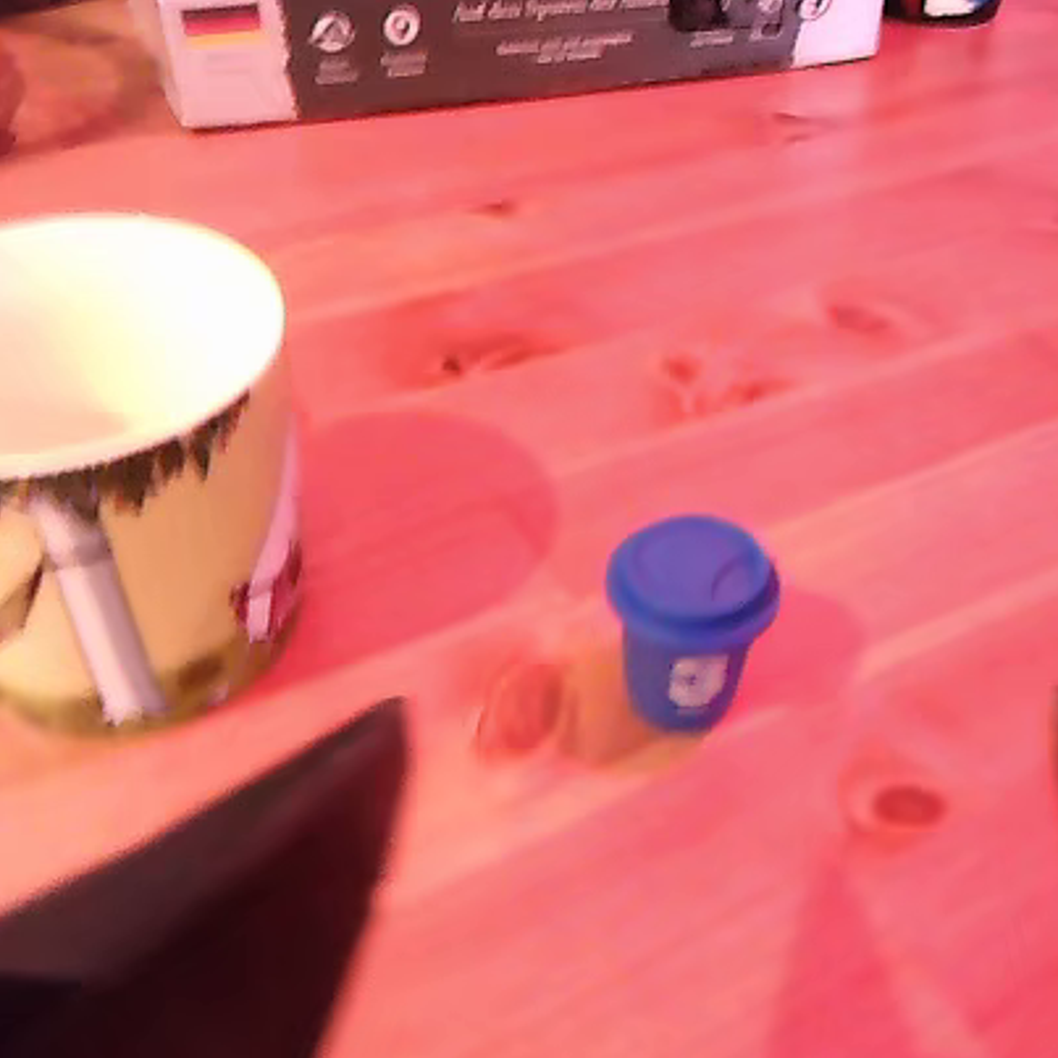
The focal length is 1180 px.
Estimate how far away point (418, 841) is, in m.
0.236
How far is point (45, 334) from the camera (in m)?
0.254
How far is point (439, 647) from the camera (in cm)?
27.3
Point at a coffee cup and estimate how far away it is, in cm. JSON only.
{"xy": [124, 547], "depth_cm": 21.2}
